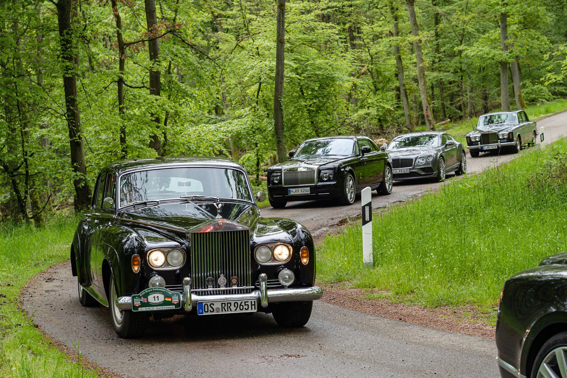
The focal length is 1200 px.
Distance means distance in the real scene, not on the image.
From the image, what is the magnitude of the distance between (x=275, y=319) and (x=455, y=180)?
54.5 ft

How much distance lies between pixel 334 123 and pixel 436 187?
2169 centimetres

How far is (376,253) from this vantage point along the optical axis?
19078 mm

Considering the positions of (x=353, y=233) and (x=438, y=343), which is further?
(x=353, y=233)

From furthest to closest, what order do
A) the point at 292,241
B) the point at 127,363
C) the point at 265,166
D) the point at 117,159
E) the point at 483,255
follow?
the point at 265,166 > the point at 117,159 > the point at 483,255 > the point at 292,241 > the point at 127,363

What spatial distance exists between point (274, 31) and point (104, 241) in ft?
149

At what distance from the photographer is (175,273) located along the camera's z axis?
1165 centimetres

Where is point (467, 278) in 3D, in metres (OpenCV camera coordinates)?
(2.42, 1.18, 15.80)

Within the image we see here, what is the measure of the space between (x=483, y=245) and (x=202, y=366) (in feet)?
26.3

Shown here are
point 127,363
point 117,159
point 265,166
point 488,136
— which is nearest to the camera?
point 127,363

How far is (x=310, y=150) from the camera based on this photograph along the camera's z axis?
35.8 meters

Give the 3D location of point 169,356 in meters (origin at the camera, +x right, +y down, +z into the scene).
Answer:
(-1.03, 1.51, 10.86)

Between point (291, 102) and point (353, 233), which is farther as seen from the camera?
point (291, 102)

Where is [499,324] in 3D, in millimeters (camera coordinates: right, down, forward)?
(1391, 873, 7715)

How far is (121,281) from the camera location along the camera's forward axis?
11.7m

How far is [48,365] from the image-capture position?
9.56 m

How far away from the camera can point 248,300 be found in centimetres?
1159

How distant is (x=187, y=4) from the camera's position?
49.8 meters

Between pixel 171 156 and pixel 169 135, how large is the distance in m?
29.4

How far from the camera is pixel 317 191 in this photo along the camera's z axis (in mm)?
32844

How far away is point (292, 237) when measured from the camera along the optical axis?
12.5 metres

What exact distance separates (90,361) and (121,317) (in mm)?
1891

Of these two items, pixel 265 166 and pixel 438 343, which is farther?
pixel 265 166
